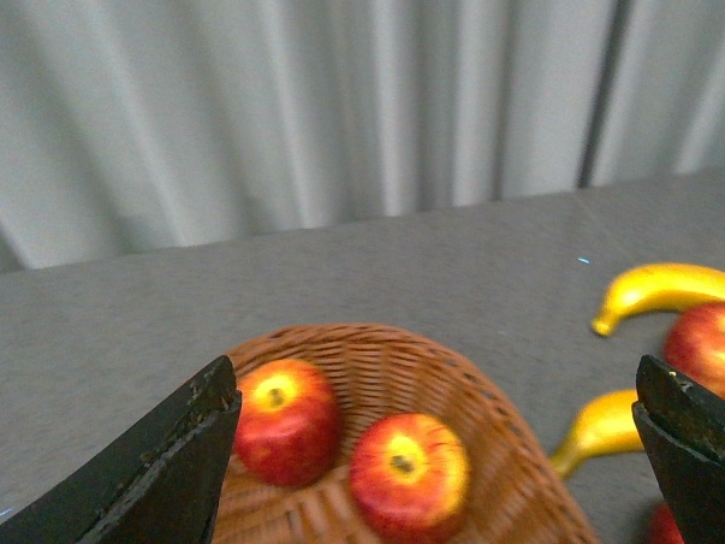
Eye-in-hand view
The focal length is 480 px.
Measured along the approach axis, the fingertips are short of the red apple at (x=717, y=342) by 17.3 cm.
Compared with the fingertips, the red apple at (x=717, y=342) sits off to the side by 21.6 cm to the right.
The side-to-side move that centers the gripper on the brown wicker basket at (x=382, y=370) is 1.0 cm to the left.
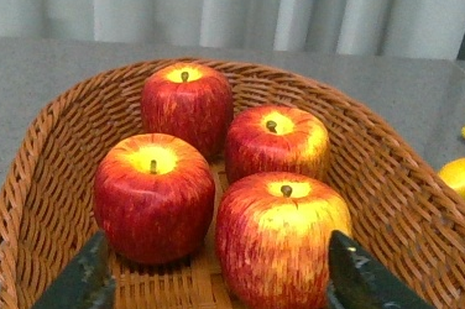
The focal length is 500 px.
Measured along the approach axis, the fingertips are short of the red apple at (x=270, y=136) by 18.6 cm.
Compared with the fingertips, the red apple at (x=270, y=136) sits off to the side by 5.7 cm to the right.
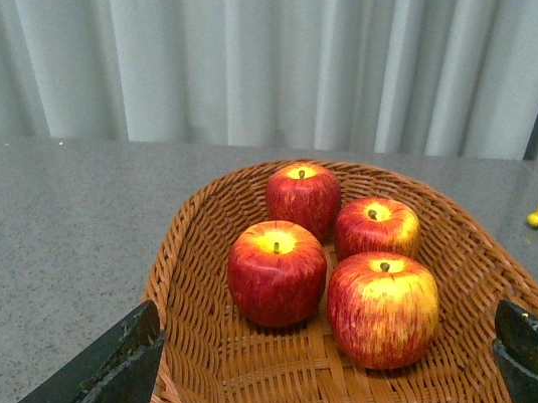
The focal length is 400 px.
Measured along the approach axis, the fingertips are short of the brown wicker basket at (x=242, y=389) by 8.1 cm.
Compared with the fingertips, the brown wicker basket sits off to the side by 3.4 cm to the left.
